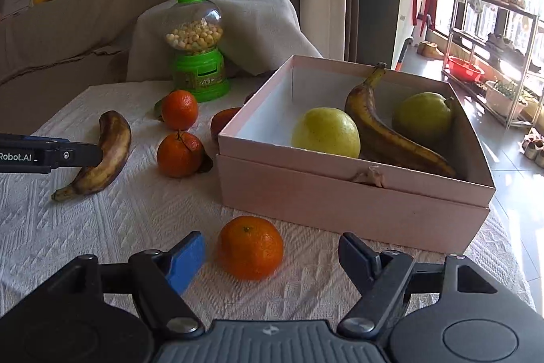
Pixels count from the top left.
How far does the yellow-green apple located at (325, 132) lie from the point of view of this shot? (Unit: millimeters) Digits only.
234
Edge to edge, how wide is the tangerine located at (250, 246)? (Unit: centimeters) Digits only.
4.1
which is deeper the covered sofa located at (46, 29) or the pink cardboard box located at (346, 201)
covered sofa
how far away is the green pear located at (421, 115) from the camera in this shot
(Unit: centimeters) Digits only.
26.1
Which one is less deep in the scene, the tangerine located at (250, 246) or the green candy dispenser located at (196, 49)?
tangerine
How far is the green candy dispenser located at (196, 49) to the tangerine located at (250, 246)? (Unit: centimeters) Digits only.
29.0
